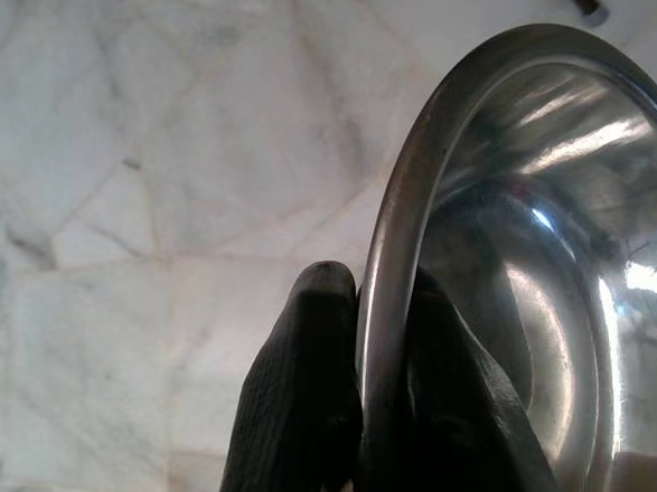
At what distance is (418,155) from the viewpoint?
0.074 meters

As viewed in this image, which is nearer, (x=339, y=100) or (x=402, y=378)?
(x=402, y=378)

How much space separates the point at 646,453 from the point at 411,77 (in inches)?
23.93

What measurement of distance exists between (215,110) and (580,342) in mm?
694

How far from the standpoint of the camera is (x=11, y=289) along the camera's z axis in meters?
0.828

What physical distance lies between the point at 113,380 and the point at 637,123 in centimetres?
84.4

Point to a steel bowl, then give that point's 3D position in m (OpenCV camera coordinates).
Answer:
(513, 268), at (0.062, 0.008, 0.153)

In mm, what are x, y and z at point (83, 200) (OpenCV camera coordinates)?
(-438, -81, 800)

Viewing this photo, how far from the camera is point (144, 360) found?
0.768 metres

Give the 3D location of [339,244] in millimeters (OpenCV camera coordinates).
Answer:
(16, -2, 691)

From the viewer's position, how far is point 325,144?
2.278 feet

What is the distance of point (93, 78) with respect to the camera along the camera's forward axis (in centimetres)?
80.6

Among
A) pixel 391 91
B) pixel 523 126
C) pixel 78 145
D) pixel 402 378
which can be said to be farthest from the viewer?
pixel 78 145

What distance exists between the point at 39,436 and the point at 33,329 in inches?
7.78

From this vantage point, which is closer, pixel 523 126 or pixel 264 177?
pixel 523 126

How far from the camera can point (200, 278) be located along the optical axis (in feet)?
2.428

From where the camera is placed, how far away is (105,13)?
80.5 centimetres

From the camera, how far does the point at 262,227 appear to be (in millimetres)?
714
